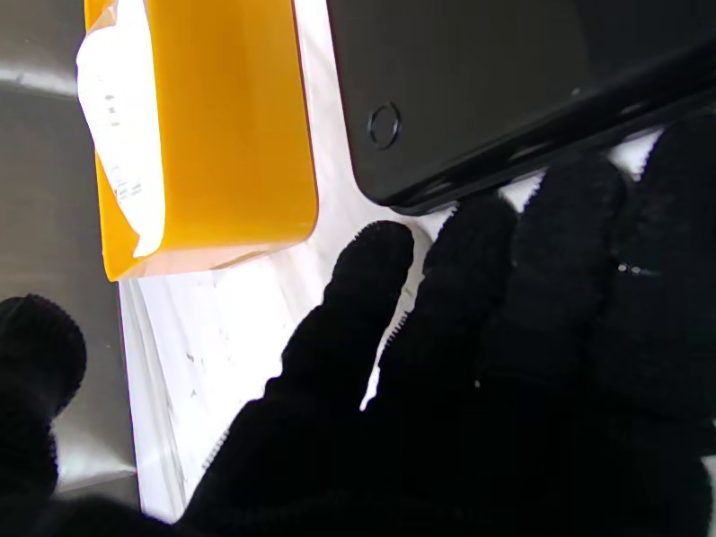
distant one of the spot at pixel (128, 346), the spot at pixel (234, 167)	spot at pixel (128, 346)
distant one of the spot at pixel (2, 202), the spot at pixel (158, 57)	spot at pixel (2, 202)
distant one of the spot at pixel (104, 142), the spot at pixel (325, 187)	spot at pixel (104, 142)
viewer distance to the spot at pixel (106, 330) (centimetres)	48.4
